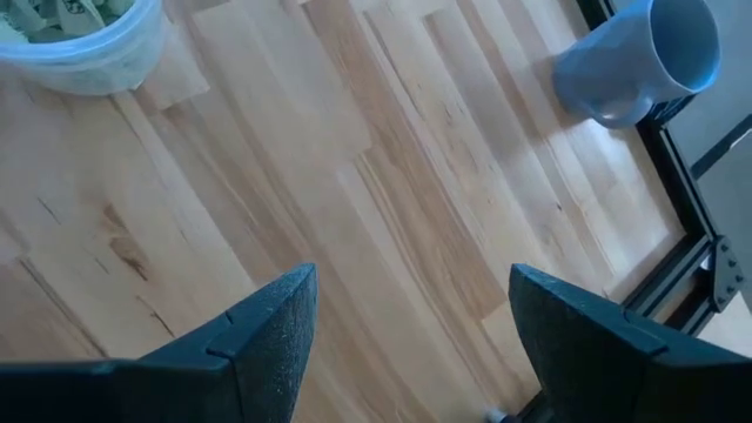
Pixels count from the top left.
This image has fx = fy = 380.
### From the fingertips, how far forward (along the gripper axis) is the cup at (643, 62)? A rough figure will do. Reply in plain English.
Close to 21 centimeters.

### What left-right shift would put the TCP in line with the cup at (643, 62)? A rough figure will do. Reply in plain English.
19 centimeters to the right.

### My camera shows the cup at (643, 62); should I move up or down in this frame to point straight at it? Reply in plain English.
Should be up.

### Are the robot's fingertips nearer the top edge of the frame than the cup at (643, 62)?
No.

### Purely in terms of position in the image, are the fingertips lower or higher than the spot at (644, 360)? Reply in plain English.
In the image, the fingertips appear higher than the spot at (644, 360).

